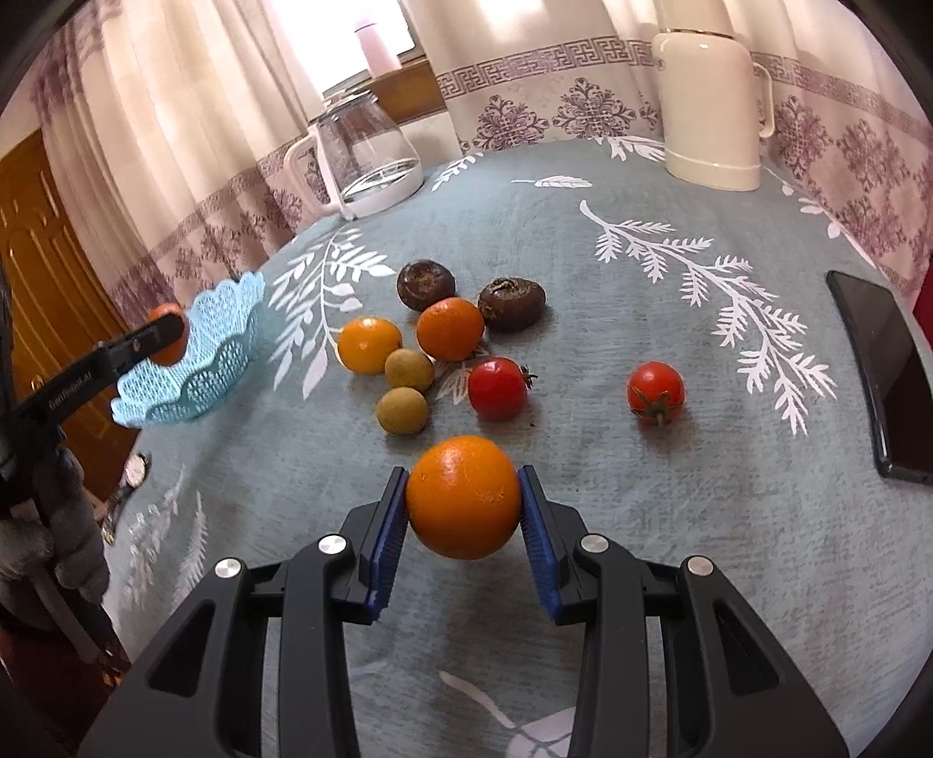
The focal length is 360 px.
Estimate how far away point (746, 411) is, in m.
0.132
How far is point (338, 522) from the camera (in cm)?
16.2
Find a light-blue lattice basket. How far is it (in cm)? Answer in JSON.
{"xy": [182, 390], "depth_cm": 21.2}
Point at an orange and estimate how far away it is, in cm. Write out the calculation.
Location: (461, 493)
Endpoints: (407, 508), (520, 489)
Span in the image = sqrt((520 - 407)**2 + (508 - 489)**2) = 115 px
Actual span ~ 3.5 cm
Distance = focal length * actual span / span in the image = 360 * 3.5 / 115 = 11.0 cm
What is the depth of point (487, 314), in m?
0.213
